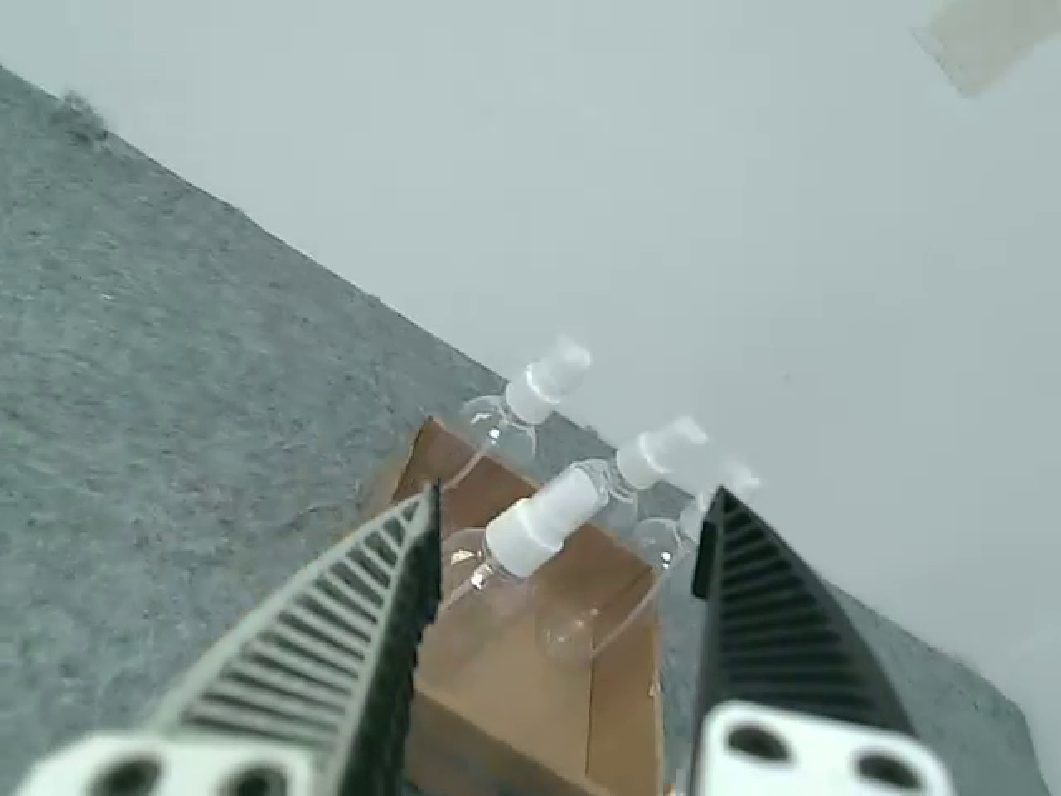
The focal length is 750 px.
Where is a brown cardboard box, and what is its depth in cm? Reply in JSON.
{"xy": [528, 725], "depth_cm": 36.6}
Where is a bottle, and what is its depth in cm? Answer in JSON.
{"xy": [491, 563], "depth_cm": 27.0}
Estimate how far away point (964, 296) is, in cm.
54.4
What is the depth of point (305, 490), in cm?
38.1
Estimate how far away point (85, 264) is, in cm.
39.4
